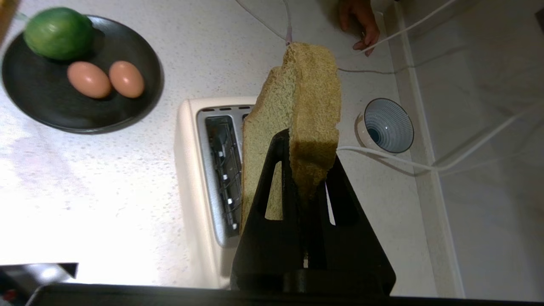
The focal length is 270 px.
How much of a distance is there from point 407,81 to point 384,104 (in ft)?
0.481

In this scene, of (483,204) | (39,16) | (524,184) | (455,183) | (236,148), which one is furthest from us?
(455,183)

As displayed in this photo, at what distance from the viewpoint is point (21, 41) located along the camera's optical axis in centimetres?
39.3

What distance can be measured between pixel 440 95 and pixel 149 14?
599 millimetres

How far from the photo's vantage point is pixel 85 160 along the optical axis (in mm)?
389

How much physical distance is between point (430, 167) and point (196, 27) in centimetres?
54.6

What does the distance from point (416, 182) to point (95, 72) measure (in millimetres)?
625

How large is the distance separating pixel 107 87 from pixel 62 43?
3.08 inches

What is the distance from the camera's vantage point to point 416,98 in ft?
2.046

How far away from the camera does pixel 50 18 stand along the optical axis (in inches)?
14.27

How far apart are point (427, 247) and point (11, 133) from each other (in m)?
0.717

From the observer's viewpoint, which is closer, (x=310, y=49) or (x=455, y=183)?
(x=310, y=49)

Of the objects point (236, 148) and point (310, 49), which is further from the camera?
point (236, 148)

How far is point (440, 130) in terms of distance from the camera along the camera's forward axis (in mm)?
567

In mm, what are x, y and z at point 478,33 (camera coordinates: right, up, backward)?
(386, 225, -510)

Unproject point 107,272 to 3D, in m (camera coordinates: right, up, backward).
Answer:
(-0.220, -0.157, -0.357)

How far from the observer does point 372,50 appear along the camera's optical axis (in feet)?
2.215

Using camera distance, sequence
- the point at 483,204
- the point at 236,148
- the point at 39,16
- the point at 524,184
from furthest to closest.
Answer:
1. the point at 483,204
2. the point at 524,184
3. the point at 39,16
4. the point at 236,148

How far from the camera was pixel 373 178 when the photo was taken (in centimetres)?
55.5

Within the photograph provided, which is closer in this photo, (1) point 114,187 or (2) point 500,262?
(1) point 114,187

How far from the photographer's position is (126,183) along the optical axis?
39.8 cm

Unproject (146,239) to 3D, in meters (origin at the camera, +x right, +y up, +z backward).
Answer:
(-0.180, -0.123, -0.384)

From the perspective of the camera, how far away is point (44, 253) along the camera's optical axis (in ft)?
1.118
